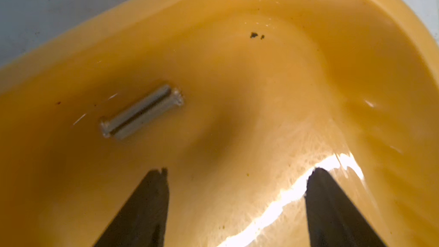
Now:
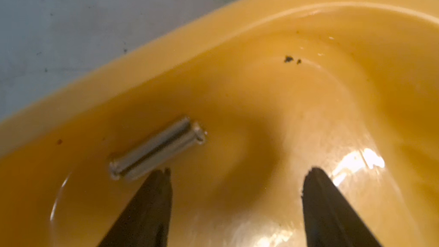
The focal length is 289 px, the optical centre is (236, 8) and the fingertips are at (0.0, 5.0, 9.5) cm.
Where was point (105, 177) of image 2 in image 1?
[98, 135]
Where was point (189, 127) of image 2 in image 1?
[169, 91]
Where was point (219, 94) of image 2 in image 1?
[196, 65]
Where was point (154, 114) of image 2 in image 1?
[137, 79]
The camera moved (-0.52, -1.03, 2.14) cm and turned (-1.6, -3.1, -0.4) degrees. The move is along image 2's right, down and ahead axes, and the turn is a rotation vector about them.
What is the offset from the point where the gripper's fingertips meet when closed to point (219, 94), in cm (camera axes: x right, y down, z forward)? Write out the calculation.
Same point in image 1: (196, 65)
Lens distortion: small
Without the rotation = (196, 65) rotated by (1.6, 3.1, 0.4) degrees = (212, 56)
Shift in y = 56 − 94 = -38 px
Pixels from centre = 56 − 8 = 48 px
Depth = (focal length × move down − pixels from centre × move ahead) ÷ shift = (289 × (-1.03) − 48 × 2.14) ÷ (-38) = (-297.67 − 102.72) ÷ (-38) = -400.39 ÷ (-38) = 10.5 cm
Right of the camera ≈ -0.6 cm
Down from the camera ≈ 3.0 cm
From the fingertips = (right, down, depth) − fingertips = (-0.6, 3.0, 10.5) − (0.0, 5.0, 9.5) = (-0.6, -2.0, 1.0) cm
Is that point where the fingertips would close? no
